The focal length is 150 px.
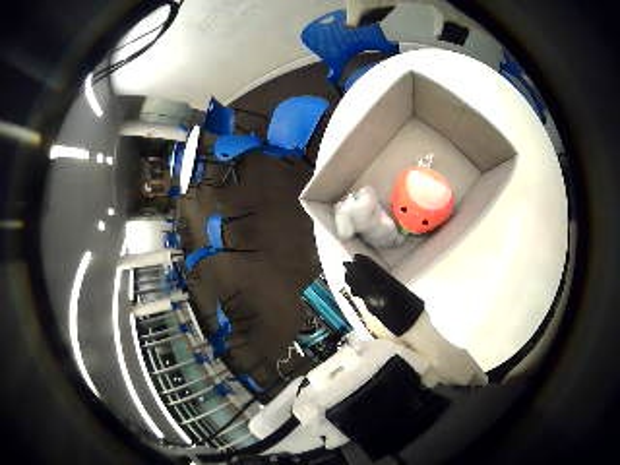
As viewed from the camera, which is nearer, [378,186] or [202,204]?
[378,186]

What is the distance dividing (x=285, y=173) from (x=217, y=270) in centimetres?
254.7

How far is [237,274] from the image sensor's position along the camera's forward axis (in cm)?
235.0

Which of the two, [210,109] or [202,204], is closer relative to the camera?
[210,109]

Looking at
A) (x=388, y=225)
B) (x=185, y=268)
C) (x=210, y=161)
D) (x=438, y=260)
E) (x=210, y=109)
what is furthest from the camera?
(x=185, y=268)

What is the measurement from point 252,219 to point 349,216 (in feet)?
6.507

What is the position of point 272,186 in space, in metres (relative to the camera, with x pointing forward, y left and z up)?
(1.802, 0.434, 0.539)

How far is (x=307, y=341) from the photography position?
605 millimetres

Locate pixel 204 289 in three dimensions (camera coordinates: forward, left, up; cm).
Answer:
(351.8, 294.6, -174.8)

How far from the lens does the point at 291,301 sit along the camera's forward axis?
5.609 feet

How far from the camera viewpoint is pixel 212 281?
10.140 ft

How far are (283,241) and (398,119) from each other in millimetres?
1610

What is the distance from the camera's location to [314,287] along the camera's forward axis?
532 mm

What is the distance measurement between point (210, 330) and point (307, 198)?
5.768 metres

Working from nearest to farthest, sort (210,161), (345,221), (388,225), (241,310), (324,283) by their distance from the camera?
(345,221)
(388,225)
(324,283)
(210,161)
(241,310)

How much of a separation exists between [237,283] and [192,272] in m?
2.915

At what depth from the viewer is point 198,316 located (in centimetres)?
407.5

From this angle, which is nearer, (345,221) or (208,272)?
(345,221)

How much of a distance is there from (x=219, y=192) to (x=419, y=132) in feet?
10.347

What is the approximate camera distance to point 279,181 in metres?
1.728

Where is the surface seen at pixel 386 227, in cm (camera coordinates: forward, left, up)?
(26.8, -15.8, 0.3)

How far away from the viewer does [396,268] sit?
273 millimetres

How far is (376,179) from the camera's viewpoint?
32.2 centimetres
